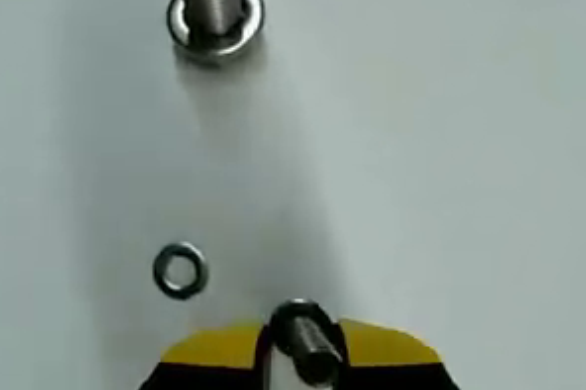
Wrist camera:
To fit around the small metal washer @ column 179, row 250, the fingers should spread 19 mm.
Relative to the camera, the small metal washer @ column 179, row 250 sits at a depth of 134 mm.
